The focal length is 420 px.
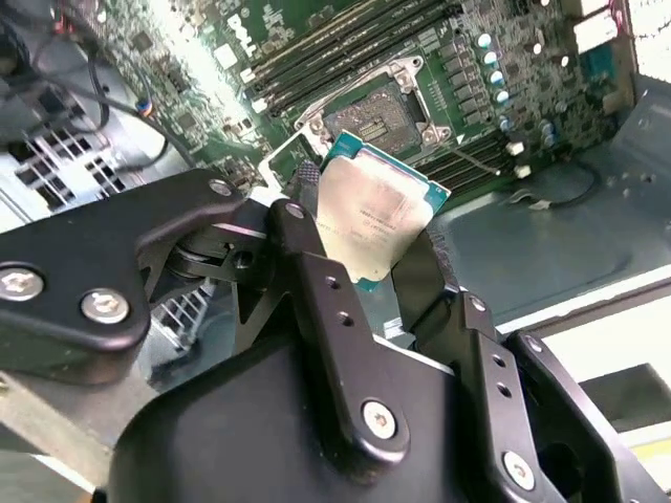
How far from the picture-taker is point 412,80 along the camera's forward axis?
0.291 meters

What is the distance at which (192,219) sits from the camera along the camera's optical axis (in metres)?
0.091

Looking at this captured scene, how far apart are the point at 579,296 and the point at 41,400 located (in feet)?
0.732

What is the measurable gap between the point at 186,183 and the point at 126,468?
0.065 meters

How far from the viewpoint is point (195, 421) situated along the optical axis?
0.056 meters

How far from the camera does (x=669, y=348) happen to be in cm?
27.6

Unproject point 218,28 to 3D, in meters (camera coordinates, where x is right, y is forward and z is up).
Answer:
(-0.078, 0.280, 0.150)

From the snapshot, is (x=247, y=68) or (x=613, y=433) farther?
(x=247, y=68)

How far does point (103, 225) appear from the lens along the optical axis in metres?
0.076

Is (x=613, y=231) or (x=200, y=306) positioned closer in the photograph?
(x=613, y=231)

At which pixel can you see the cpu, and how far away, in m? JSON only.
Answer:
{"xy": [372, 215], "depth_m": 0.146}

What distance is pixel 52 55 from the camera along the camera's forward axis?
28.3 centimetres

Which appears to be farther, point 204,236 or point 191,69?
point 191,69

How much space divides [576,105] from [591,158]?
4.1 cm

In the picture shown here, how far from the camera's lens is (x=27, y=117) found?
241mm

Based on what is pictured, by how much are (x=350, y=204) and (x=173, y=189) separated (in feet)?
0.210

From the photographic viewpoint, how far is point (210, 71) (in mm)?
295

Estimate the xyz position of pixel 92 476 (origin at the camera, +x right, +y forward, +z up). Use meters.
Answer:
(-0.035, 0.059, -0.033)
